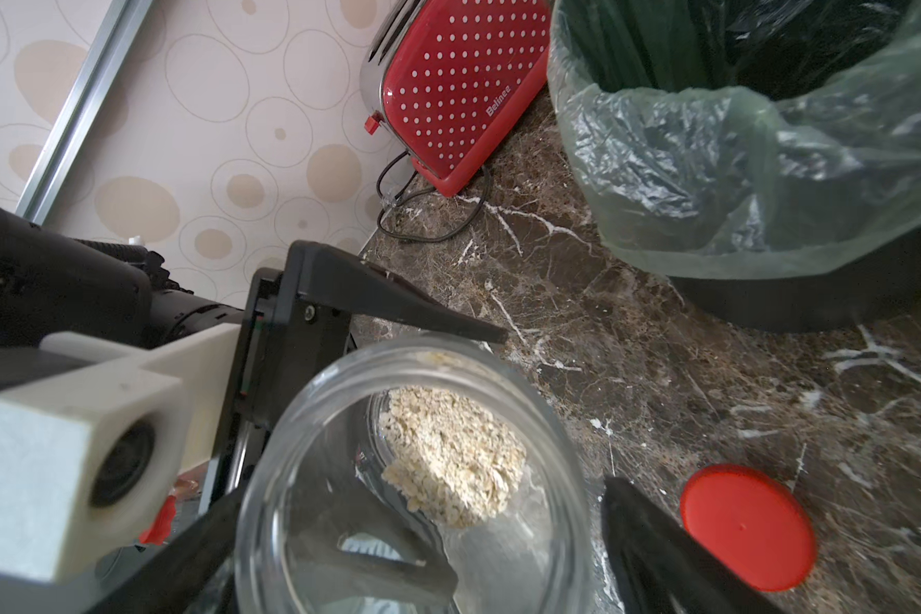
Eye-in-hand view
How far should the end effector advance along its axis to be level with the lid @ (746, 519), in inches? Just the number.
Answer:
3.3
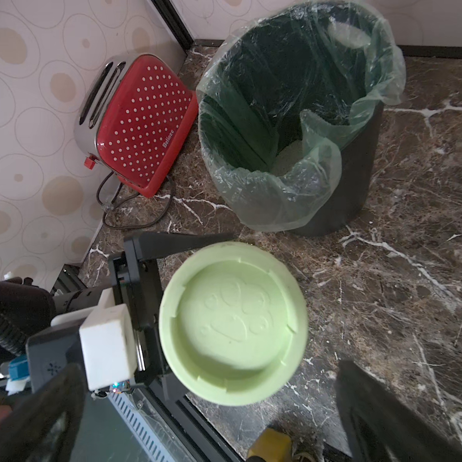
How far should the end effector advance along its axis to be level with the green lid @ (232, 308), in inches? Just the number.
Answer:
1.7
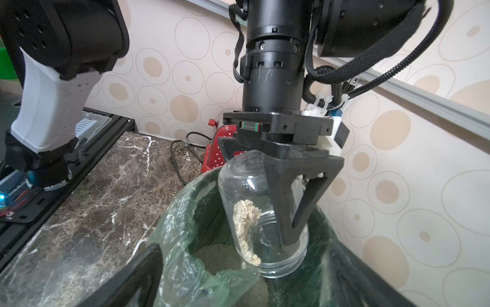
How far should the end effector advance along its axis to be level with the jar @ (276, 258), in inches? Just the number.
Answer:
1.7
